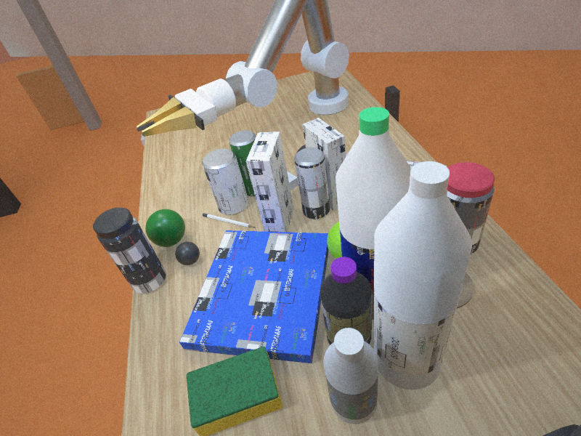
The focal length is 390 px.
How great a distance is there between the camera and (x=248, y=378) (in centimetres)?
49.4

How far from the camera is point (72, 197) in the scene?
214.4cm

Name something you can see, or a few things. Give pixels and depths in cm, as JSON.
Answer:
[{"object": "ball", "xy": [165, 227], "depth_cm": 70.2}, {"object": "box", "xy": [261, 296], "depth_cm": 60.4}, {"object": "can", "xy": [225, 181], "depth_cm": 73.0}, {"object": "jar", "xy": [129, 249], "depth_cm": 59.8}]

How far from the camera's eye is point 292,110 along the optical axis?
1.080 meters

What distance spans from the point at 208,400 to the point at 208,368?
0.138 feet

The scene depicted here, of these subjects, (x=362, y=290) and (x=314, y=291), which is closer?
(x=362, y=290)

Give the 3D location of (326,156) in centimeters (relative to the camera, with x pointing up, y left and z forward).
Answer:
(10.7, -6.3, 67.6)

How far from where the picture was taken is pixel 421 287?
0.349 m

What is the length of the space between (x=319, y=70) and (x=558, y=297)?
702 millimetres

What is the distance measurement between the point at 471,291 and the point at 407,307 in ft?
0.843

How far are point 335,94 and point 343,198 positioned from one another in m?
0.658

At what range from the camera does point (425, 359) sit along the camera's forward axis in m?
0.439

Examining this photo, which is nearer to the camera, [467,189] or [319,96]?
[467,189]

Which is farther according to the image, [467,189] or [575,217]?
[575,217]

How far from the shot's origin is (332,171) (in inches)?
27.33

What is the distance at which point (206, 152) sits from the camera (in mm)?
985

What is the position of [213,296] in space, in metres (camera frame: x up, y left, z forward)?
(-0.124, 0.123, 0.618)

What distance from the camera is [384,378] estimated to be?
0.508 meters
